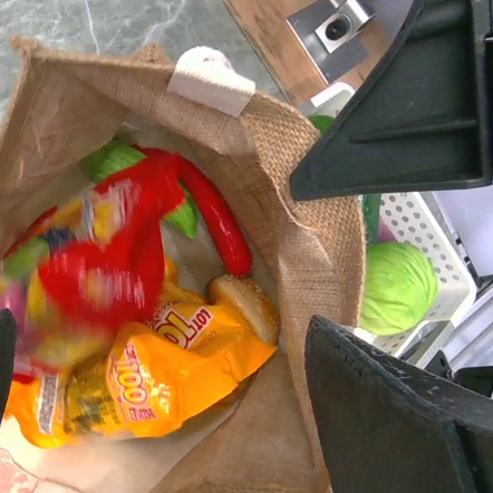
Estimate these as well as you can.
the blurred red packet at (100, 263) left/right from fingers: 4.8 cm to the left
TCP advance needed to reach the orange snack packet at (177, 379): 6.0 cm
